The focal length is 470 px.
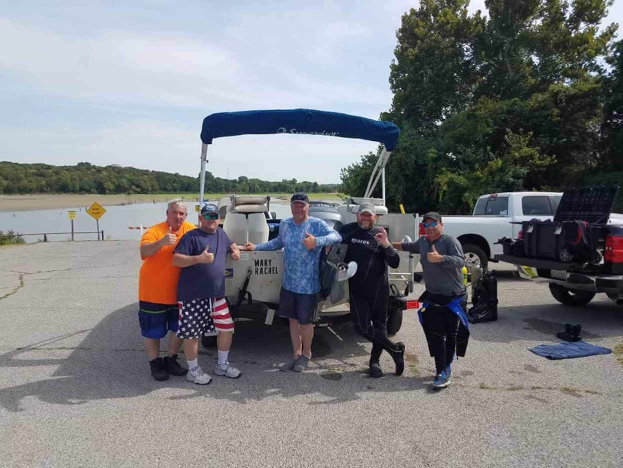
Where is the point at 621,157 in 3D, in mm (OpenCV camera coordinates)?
(12125, -3002, 18297)

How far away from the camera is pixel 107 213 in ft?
125

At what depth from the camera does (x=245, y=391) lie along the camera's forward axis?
14.2ft

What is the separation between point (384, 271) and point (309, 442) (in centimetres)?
193

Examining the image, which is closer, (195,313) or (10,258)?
(195,313)

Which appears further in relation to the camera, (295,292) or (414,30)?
(414,30)

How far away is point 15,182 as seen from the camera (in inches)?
2489

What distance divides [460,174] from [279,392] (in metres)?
15.9

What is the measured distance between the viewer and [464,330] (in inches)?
180

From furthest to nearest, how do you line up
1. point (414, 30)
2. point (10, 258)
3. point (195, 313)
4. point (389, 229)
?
point (414, 30)
point (10, 258)
point (389, 229)
point (195, 313)

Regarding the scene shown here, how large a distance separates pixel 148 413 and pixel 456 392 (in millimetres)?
2713

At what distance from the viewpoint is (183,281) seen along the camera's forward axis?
4.40m

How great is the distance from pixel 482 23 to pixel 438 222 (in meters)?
20.9

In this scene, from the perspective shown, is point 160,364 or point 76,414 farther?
point 160,364

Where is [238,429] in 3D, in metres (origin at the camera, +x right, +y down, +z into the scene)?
(-0.55, 1.49, 3.57)

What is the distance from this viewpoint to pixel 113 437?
135 inches

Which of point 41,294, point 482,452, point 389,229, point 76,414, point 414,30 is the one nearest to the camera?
point 482,452

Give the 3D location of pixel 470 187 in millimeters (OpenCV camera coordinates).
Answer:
(5985, -1741, 17609)

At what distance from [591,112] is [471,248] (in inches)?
509

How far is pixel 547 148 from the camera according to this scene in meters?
19.4

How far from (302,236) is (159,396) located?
6.54 feet

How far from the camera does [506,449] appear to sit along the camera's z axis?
10.7 ft

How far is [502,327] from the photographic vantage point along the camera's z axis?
662 cm
